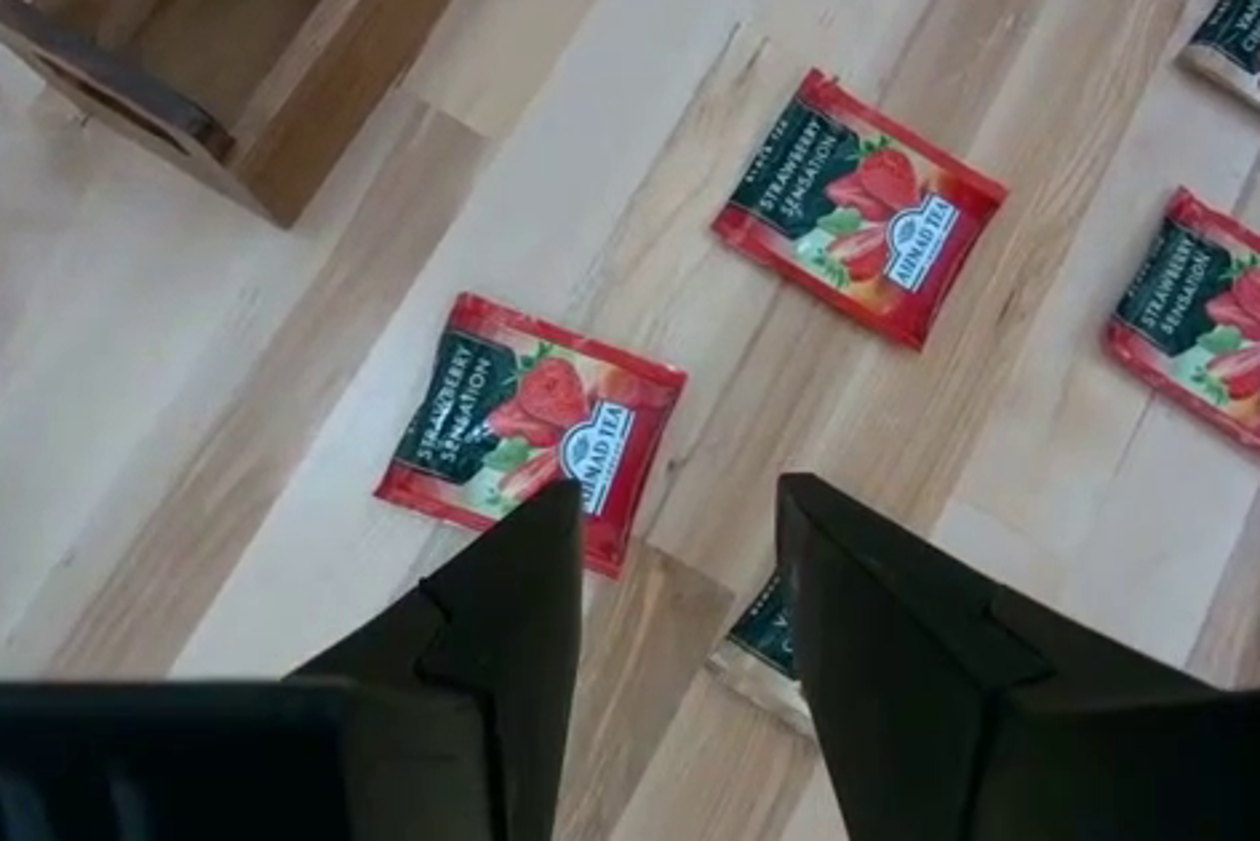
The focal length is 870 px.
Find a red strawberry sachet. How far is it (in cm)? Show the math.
Position in the image: (543, 409)
Edges: (425, 395), (646, 474)
Apparent span = sqrt((646 - 425)^2 + (474 - 395)^2) = 235 px
Actual span ≈ 6.9 cm
Distance = focal length * actual span / apparent span = 870 * 6.9 / 235 = 25.5 cm
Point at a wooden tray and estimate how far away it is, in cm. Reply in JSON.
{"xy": [222, 4], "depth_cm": 26.8}
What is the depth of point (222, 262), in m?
0.261
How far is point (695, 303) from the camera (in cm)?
26.9
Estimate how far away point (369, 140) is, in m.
0.270
